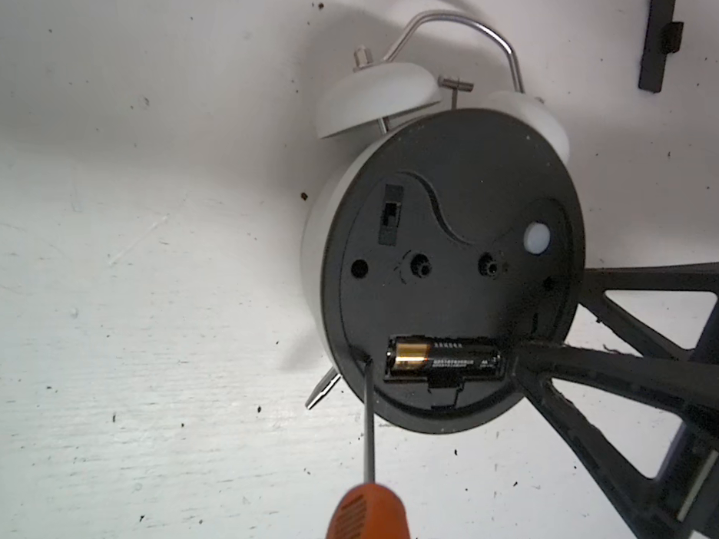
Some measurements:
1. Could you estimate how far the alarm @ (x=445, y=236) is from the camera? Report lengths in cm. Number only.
19
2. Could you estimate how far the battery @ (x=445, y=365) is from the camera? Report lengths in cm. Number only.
20
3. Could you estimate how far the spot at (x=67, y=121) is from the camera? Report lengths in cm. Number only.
18
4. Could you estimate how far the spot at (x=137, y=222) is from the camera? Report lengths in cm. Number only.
20
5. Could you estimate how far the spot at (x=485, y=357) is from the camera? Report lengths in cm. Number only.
20
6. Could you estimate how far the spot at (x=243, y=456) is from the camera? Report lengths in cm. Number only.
23
